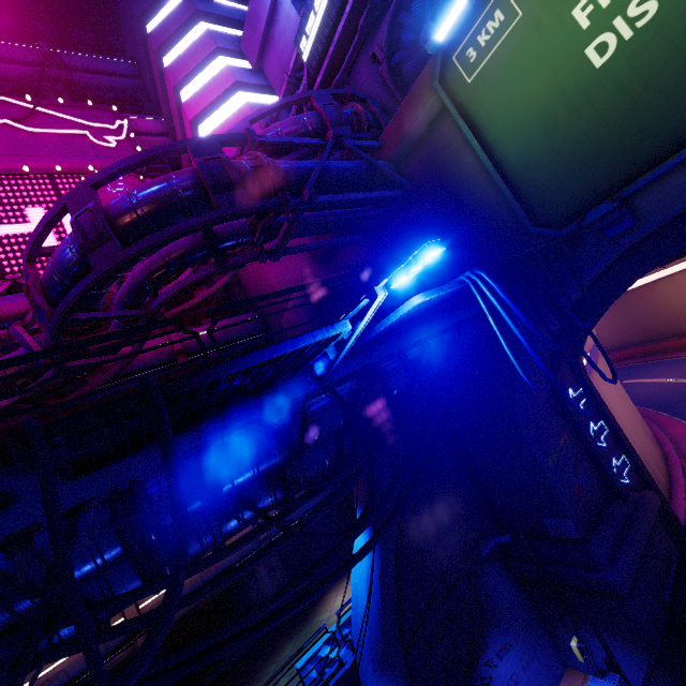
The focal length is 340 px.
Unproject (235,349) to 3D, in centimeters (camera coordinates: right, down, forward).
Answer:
(-579, 37, 1842)

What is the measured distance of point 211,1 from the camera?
63.9ft

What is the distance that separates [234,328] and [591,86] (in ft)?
53.2

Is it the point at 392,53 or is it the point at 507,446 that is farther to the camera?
the point at 392,53

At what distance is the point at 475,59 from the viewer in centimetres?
815

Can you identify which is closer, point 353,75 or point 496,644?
point 496,644

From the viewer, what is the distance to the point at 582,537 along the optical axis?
10.5 meters

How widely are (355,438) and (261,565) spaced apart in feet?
36.6

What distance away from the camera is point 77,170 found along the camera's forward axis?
652 inches

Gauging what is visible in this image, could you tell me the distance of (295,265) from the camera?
16875 mm

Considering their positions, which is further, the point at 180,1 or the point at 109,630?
the point at 180,1

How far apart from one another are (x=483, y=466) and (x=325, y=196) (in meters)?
10.7

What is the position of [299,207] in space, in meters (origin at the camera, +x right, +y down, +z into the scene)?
(-1.09, -3.40, 8.59)

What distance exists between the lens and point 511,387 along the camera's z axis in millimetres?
10766

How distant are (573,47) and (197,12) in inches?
835

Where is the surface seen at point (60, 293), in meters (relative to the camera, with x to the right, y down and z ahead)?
(-6.88, -1.21, 8.35)

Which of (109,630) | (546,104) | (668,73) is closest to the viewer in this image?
(109,630)

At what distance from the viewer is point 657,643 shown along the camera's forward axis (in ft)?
27.9

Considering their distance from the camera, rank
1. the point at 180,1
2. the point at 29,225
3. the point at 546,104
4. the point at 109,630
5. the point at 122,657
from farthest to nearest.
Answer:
the point at 180,1 → the point at 29,225 → the point at 122,657 → the point at 546,104 → the point at 109,630

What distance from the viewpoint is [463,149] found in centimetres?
965

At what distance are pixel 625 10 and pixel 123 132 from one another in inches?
849

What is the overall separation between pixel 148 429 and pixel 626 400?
2218cm

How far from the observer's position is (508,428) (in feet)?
37.1
